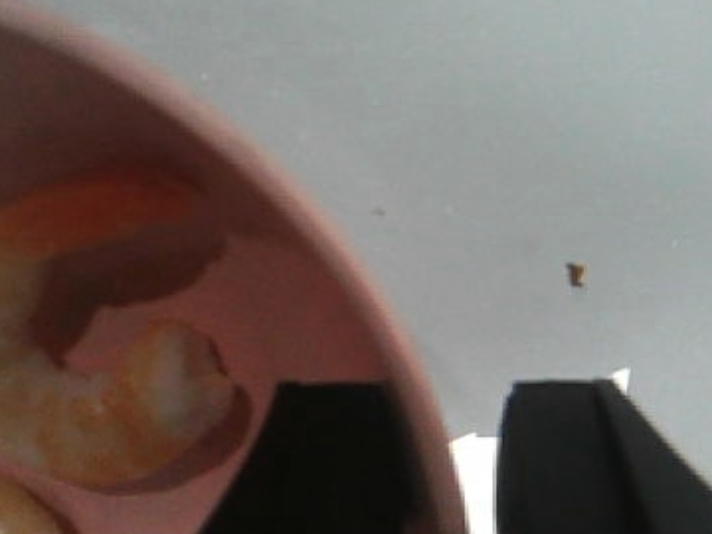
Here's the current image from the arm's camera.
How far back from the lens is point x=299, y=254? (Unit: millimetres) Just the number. 151
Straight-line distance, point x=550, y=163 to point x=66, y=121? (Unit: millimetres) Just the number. 74
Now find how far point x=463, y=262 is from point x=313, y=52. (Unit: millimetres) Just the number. 41
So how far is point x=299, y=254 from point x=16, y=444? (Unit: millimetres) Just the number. 50
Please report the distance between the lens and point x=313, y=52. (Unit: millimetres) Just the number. 151
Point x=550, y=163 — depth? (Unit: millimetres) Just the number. 155
